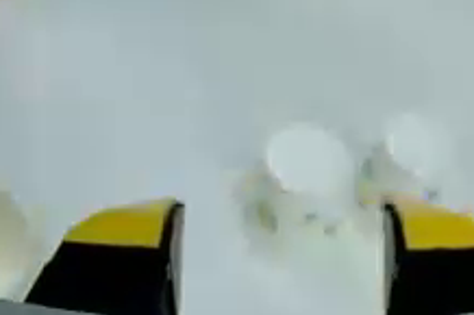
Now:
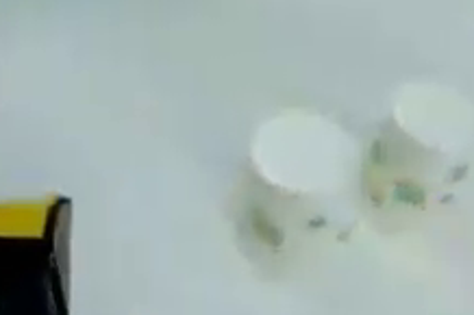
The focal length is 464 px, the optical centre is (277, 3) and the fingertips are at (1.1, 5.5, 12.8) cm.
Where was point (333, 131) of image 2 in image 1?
[334, 146]
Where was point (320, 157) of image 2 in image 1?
[320, 166]
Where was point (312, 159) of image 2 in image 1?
[312, 167]
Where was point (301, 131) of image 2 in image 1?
[305, 141]
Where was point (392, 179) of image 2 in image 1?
[378, 191]
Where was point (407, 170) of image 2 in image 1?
[390, 186]
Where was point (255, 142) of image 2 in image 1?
[268, 147]
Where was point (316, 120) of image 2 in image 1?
[320, 134]
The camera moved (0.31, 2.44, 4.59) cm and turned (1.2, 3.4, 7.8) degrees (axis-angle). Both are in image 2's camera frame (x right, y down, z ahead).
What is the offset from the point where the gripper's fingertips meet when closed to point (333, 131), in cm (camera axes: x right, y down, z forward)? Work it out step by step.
Same point in image 1: (334, 146)
Lens distortion: too large to triangulate
Estimated depth: about 21.7 cm
Right of the camera: about 2.7 cm
Down from the camera: about 6.2 cm
From the fingertips = (right, down, depth) - fingertips = (2.7, 6.2, 21.7) - (1.1, 5.5, 12.8) = (1.6, 0.7, 8.9) cm
Between the fingers? no
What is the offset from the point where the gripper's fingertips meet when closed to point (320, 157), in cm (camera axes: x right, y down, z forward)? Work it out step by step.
Same point in image 1: (320, 166)
Lens distortion: too large to triangulate
Estimated depth: about 20.3 cm
Right of the camera: about 2.0 cm
Down from the camera: about 7.0 cm
From the fingertips = (right, down, depth) - fingertips = (2.0, 7.0, 20.3) - (1.1, 5.5, 12.8) = (0.9, 1.5, 7.5) cm
Between the fingers? no
